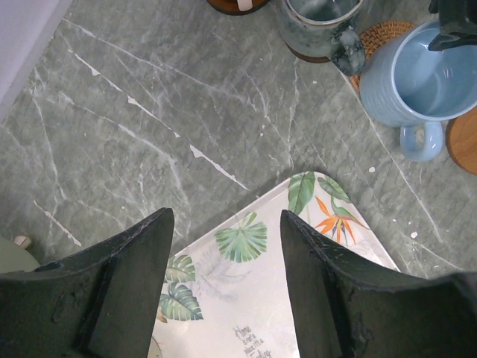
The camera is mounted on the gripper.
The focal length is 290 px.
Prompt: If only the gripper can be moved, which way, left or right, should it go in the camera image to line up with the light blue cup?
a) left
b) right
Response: b)

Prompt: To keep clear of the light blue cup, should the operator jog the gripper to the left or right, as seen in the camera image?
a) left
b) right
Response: a)

